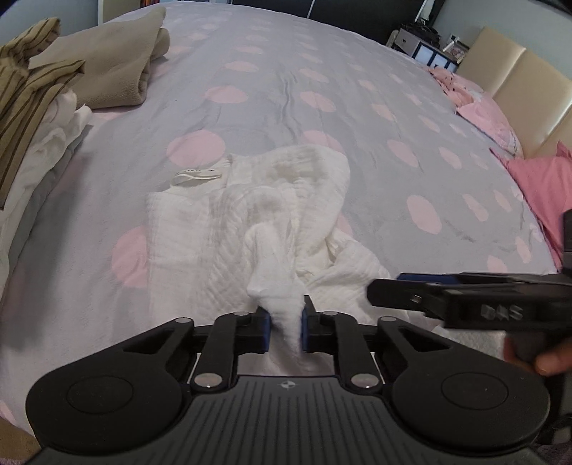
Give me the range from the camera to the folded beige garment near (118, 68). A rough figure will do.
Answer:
roughly 28 centimeters
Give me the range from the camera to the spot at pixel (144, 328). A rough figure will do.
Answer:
roughly 18 centimeters
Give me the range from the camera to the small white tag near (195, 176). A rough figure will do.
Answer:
roughly 24 centimeters
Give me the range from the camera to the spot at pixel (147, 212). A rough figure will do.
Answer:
roughly 23 centimeters
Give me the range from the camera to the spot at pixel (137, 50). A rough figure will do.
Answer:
roughly 28 centimeters
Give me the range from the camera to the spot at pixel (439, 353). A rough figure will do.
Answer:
roughly 7 centimeters
